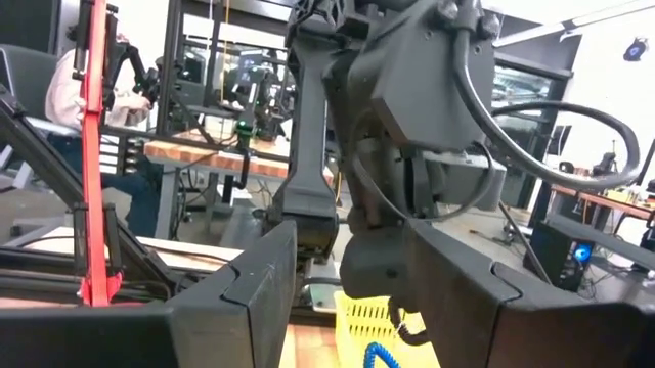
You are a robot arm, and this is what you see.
Checking: how far is the point at (508, 52) from my camera right now? In millimetres, please. Just the number. -> 4767
Checking: how far is the point at (99, 74) from my camera right now? In millimetres, please. Just the number. -> 333
So how much further back is the point at (62, 171) than the point at (112, 286), then? In millimetres, please. Just the number. -> 63
how about the point at (290, 260), is it farther than 60 millimeters from the camera
Return a boolean. -> true
i need the depth for the point at (253, 275)
In millimetres, please. Just the number. -> 69
camera to the point at (555, 264) distance pls
In millimetres, please. Just the number. -> 2759
